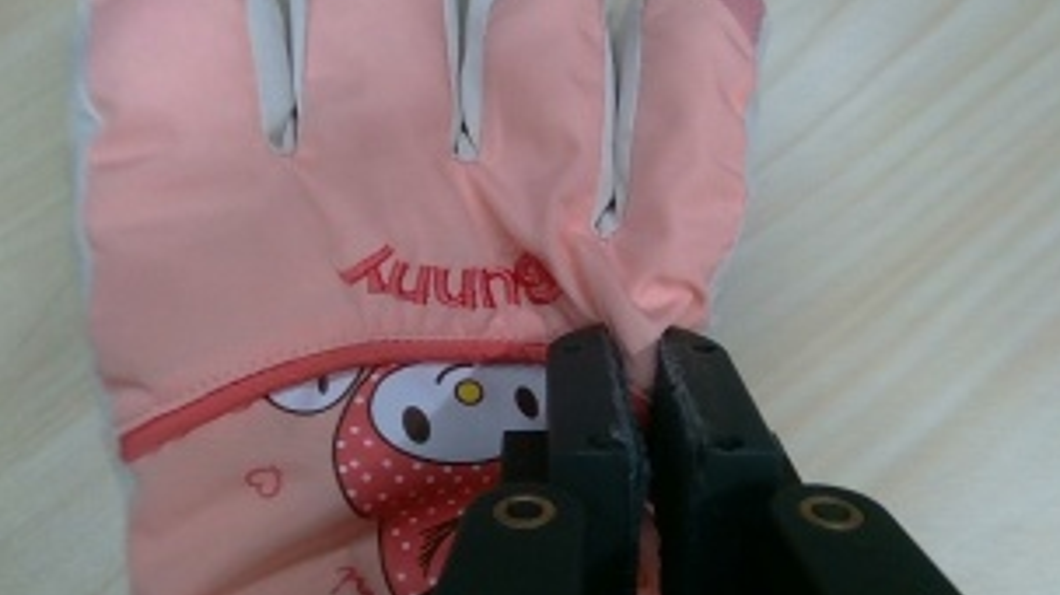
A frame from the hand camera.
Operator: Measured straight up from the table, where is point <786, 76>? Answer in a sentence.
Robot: It's 0.0 inches up.
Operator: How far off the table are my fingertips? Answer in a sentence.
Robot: I'd estimate 1.6 inches.
